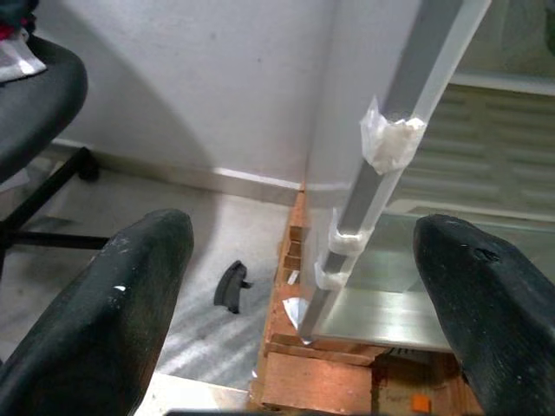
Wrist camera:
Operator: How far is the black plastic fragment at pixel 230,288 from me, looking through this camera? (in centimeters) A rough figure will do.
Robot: approx. 84 centimeters
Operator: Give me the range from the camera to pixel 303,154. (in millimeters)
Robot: approx. 843 millimeters
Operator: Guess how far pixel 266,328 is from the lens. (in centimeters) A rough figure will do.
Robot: approx. 74 centimeters
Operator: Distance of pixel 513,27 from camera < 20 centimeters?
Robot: no
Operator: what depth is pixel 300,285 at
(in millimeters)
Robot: approx. 633 millimeters
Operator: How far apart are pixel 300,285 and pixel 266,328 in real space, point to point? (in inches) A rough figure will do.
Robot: approx. 7 inches
